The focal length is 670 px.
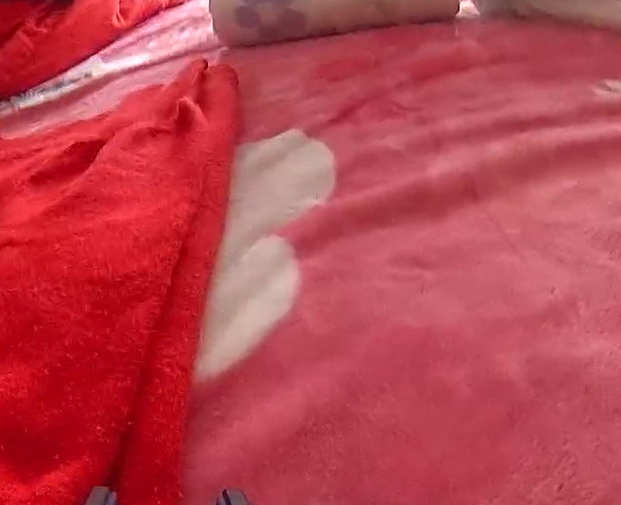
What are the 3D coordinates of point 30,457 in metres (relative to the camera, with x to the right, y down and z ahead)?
(-0.079, 0.058, 0.172)

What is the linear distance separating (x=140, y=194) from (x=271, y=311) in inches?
4.04

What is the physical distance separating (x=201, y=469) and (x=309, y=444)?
0.033 metres

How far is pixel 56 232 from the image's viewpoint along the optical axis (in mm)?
271

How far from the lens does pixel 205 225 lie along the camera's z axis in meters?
0.282

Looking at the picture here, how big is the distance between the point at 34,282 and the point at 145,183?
92 mm

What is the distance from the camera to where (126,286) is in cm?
23.6

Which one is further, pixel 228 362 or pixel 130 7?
pixel 130 7

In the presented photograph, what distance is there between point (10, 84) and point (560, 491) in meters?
0.632

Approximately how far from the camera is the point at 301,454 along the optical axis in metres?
0.188

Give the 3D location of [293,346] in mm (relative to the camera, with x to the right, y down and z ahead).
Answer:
(-6, 32, 227)

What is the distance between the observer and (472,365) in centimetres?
21.7

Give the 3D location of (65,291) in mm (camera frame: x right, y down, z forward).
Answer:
(-90, 13, 235)

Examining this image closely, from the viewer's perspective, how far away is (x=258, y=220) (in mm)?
301

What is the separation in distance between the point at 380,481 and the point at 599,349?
0.314 feet

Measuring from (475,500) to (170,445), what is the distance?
86 mm

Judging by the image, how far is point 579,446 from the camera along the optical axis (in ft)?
0.597

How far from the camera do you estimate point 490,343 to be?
0.737 feet

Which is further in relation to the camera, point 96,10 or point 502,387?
point 96,10

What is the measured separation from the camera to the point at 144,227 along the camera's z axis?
0.894 ft
